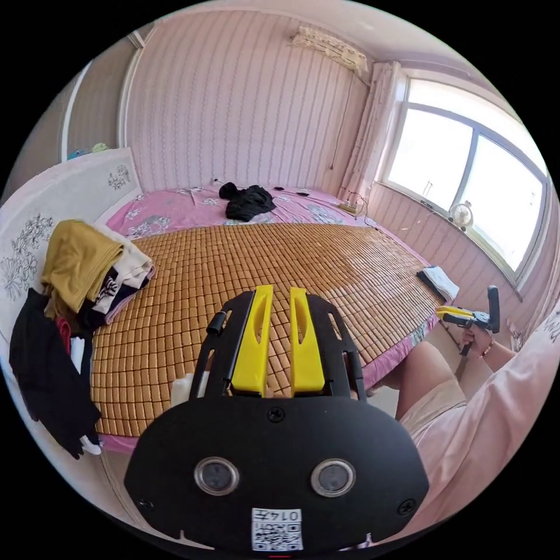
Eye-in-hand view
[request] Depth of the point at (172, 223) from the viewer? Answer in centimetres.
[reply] approximately 76.4 cm
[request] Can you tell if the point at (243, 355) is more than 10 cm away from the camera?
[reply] no
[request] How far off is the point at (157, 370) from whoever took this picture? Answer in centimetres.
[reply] approximately 27.8 cm
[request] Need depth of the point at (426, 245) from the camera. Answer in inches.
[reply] approximately 51.1 in
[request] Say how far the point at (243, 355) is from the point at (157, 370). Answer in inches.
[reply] approximately 14.5 in
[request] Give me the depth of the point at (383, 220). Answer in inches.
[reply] approximately 67.8 in
